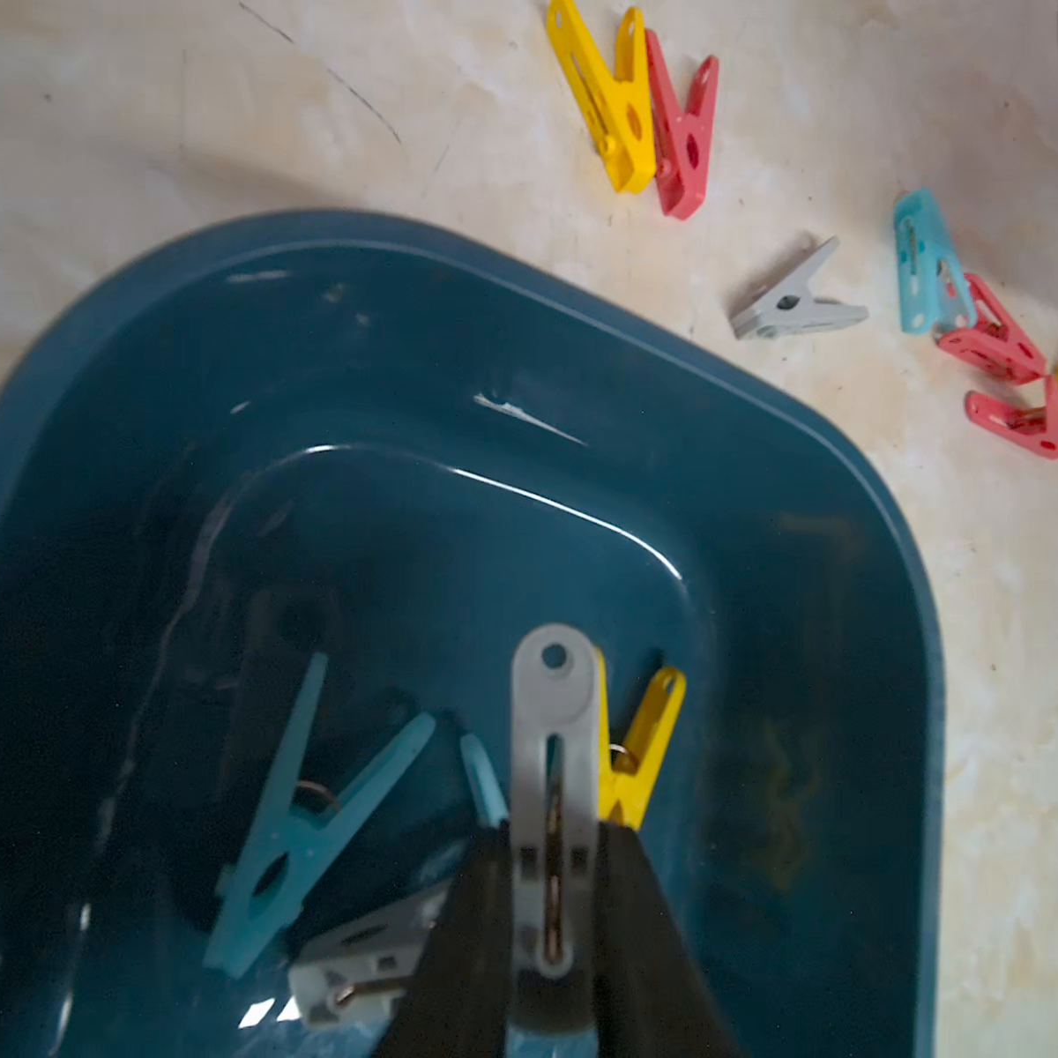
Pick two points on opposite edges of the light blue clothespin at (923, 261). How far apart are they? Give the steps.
True span ≈ 5.4 cm
Opposite edges: (905, 195), (942, 332)
Span in the image = sqrt((942 - 905)^2 + (332 - 195)^2) = 142 px
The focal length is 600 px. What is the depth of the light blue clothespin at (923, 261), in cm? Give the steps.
Depth = focal length * true span / span in the image = 600 * 5.4 / 142 = 22.8 cm
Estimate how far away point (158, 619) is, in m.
0.119
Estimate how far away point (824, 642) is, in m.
0.144
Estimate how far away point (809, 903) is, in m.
0.134
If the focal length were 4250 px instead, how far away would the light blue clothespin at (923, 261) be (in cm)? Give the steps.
Depth = focal length * true span / span in the image = 4250 * 5.4 / 142 = 161.6 cm
